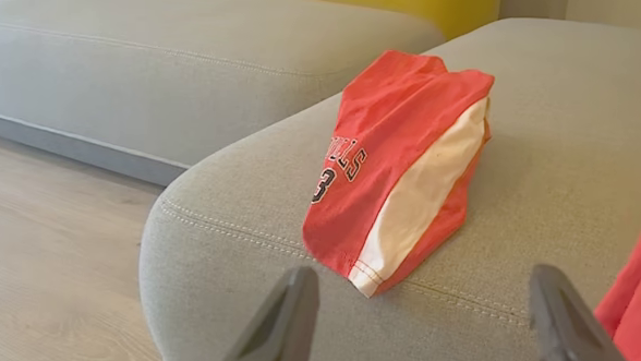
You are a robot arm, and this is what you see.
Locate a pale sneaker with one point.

Pale sneaker not visible.

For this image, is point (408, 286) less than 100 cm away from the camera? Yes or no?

Yes.

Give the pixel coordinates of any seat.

(583, 112)

